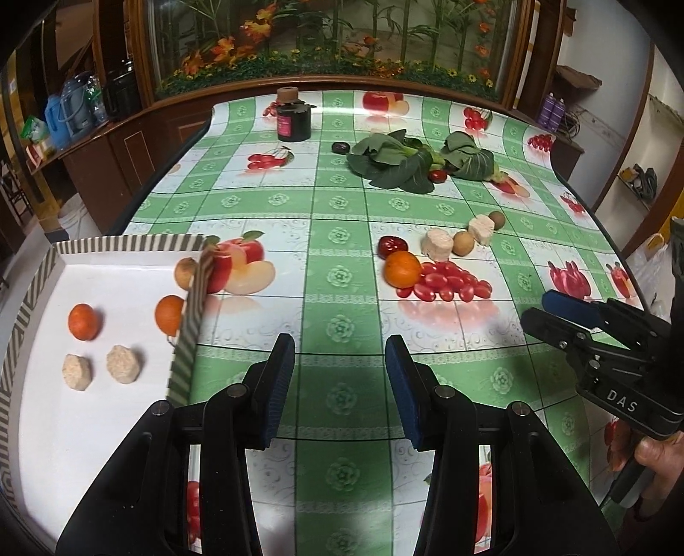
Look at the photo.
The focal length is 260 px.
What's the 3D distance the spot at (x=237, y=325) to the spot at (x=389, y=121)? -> Measured in 3D, the distance from the spot at (x=237, y=325) to the spot at (x=389, y=121) is 45.1 cm.
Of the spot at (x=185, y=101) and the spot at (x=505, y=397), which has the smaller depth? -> Of the spot at (x=185, y=101) and the spot at (x=505, y=397), the shallower in depth is the spot at (x=505, y=397).
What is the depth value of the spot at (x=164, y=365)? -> The spot at (x=164, y=365) is at a depth of 15.6 cm.
